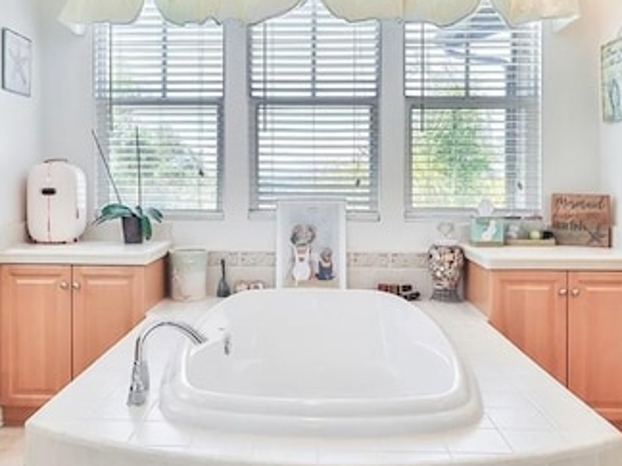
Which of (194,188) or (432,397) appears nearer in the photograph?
(432,397)

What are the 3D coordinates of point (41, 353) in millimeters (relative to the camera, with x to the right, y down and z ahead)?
(-1225, 549, 3199)

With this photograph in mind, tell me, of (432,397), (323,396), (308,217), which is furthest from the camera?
(308,217)

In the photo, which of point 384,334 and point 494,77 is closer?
point 384,334

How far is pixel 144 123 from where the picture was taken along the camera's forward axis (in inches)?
149

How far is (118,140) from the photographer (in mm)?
3774

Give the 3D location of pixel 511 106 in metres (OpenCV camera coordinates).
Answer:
(1.01, -0.64, 3.78)

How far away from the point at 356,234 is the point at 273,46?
1.06 metres

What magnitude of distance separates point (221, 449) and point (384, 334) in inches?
61.0

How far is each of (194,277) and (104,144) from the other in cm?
88

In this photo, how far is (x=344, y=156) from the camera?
379cm

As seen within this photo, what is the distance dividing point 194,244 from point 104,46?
1.14m

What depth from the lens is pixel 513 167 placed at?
12.4 feet

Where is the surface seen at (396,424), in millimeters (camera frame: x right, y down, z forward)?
(193, 439, 1653)

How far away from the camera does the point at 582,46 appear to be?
12.2ft

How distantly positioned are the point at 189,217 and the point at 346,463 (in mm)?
2449

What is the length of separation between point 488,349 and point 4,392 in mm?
2140

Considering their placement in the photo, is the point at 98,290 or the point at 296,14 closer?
the point at 98,290

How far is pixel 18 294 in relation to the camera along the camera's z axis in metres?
3.20

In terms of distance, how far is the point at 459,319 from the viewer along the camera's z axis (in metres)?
3.13

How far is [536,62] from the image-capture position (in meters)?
3.77

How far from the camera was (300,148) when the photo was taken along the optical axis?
3784 millimetres

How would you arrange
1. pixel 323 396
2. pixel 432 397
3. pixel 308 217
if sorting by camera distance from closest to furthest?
pixel 432 397 < pixel 323 396 < pixel 308 217
